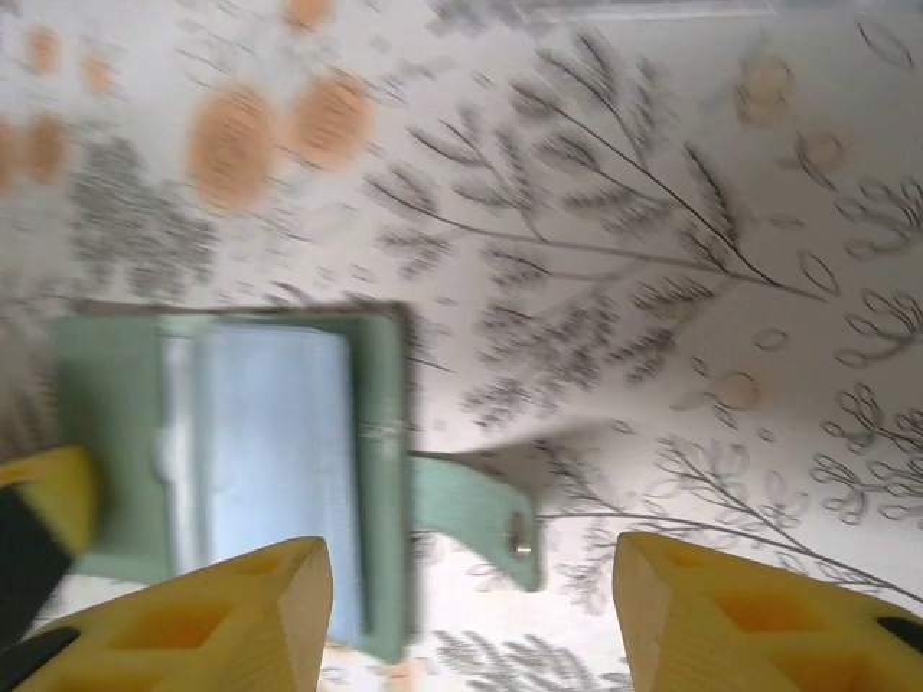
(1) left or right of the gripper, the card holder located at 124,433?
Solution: I'd say left.
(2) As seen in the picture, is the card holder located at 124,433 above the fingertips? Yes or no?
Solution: Yes.
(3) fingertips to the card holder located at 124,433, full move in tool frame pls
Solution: The gripper should go 13.5cm left, 5.3cm down and 11.7cm forward.
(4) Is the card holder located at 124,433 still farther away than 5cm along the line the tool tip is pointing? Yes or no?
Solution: yes
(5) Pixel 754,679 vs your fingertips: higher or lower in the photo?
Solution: Pixel 754,679 is lower in the photo.
